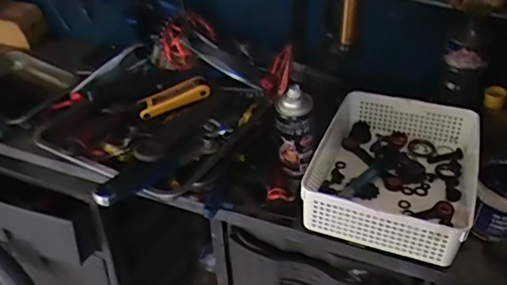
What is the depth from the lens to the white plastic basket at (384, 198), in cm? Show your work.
Edges: (304, 173), (474, 216)
Real size across the view ≈ 29.6 cm
Size in the image = √((474 − 304)² + (216 − 173)²) = 175 px
Focal length ≈ 490 px
Depth = focal length × real size / size in the image = 490 × 29.6 / 175 = 82.9 cm
